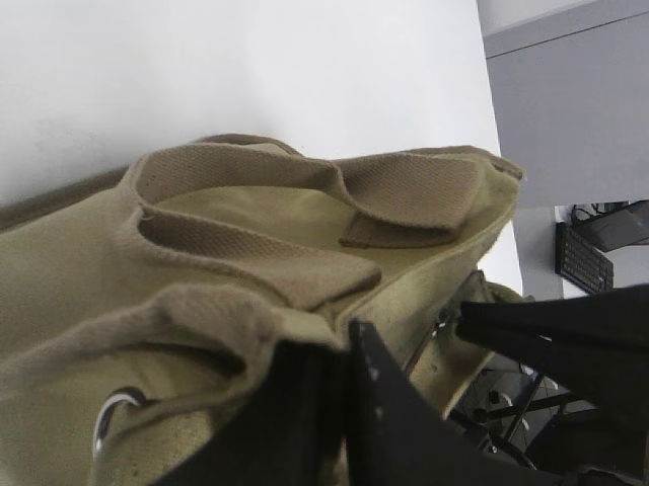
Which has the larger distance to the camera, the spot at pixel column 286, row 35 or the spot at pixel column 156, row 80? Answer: The spot at pixel column 286, row 35.
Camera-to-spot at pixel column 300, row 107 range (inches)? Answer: 12.3 in.
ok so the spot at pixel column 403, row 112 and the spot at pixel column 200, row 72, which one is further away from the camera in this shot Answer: The spot at pixel column 403, row 112.
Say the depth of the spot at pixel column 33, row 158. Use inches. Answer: 8.2 in.
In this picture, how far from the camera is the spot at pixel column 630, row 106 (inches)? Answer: 31.3 in.
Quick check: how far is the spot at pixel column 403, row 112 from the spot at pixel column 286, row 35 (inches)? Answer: 5.0 in.
